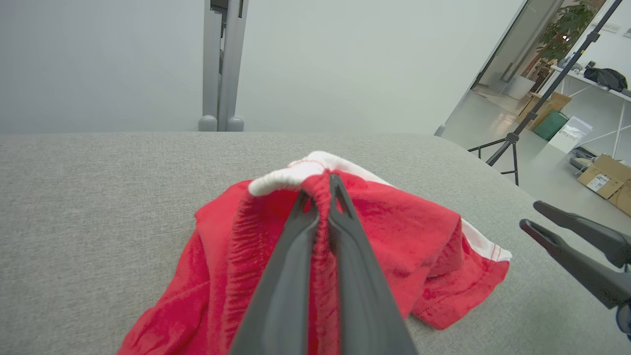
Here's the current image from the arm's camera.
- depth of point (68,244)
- 0.16m
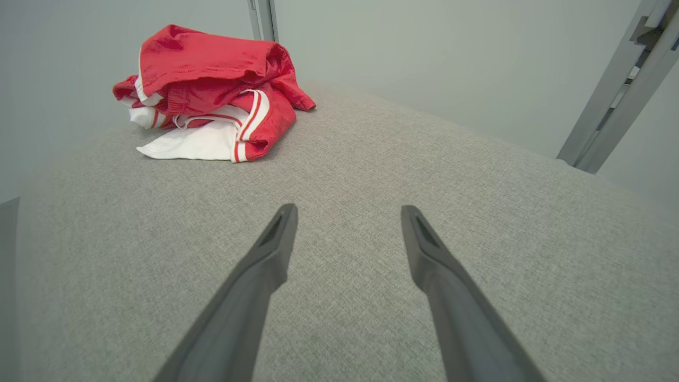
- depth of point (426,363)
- 0.13m
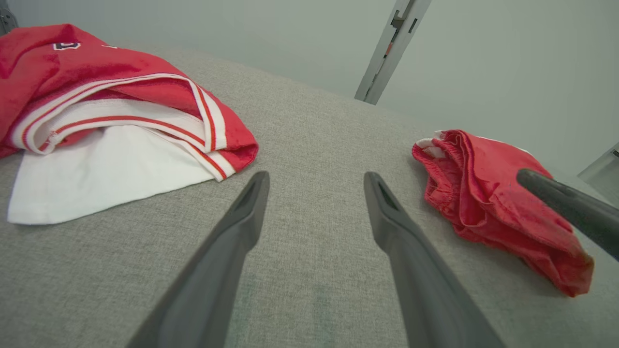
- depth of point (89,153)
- 0.17m
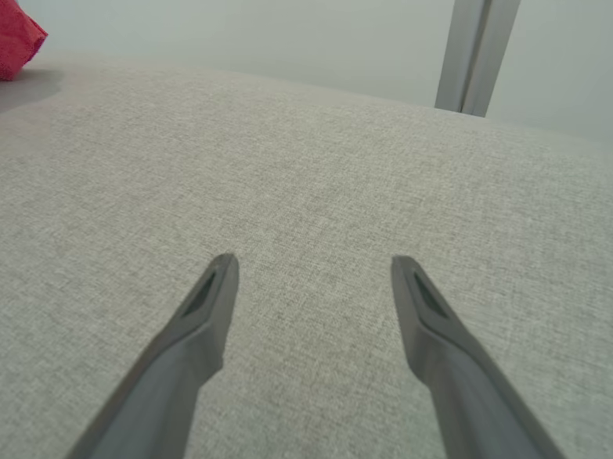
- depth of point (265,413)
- 0.12m
